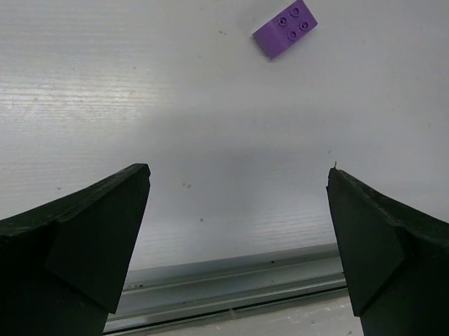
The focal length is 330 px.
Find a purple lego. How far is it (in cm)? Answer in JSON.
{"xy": [295, 21], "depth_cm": 31.8}
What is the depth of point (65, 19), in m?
0.295
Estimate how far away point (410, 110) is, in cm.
40.6
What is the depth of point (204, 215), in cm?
34.2
